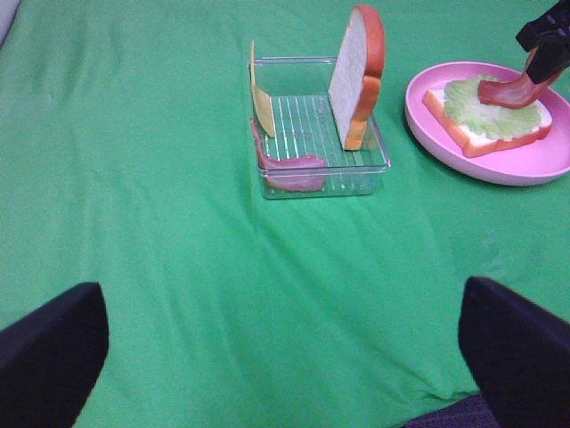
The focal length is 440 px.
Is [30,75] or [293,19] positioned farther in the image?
[293,19]

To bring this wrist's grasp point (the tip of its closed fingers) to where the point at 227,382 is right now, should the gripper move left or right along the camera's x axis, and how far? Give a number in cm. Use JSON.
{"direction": "left", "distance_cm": 4.3}

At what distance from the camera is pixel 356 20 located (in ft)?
1.507

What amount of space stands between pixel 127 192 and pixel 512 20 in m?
0.667

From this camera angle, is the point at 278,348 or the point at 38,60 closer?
the point at 278,348

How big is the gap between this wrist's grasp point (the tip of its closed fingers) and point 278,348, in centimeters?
25.5

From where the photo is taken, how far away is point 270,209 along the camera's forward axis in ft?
1.473

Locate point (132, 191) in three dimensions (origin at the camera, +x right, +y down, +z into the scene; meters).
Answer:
(-0.156, -0.003, 0.455)

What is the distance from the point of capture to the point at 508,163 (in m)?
0.504

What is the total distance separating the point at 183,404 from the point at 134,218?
0.599ft

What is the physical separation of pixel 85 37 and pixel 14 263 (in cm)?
36.8

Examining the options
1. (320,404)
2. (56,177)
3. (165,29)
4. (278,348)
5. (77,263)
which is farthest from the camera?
(165,29)

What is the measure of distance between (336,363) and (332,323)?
3.3 cm

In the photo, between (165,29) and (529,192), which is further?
(165,29)

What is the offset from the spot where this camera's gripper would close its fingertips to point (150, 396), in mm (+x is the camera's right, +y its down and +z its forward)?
(-98, 118, 209)

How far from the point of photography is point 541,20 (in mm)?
428

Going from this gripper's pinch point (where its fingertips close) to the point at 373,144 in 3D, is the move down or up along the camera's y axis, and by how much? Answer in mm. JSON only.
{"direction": "up", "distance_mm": 85}

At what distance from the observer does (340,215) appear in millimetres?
450

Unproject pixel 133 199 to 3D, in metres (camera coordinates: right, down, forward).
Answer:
(-0.153, 0.005, 0.448)

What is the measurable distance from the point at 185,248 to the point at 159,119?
190 millimetres

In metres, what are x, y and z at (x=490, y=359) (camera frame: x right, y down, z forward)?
(0.050, 0.040, 0.107)

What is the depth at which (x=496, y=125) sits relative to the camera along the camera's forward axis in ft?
1.660

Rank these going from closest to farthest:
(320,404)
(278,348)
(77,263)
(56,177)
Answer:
(320,404) < (278,348) < (77,263) < (56,177)

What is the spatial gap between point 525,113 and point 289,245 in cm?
32.9

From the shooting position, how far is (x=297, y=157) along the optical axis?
0.496m

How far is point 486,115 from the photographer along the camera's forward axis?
0.516 m

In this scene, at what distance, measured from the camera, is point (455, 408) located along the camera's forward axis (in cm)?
33.7
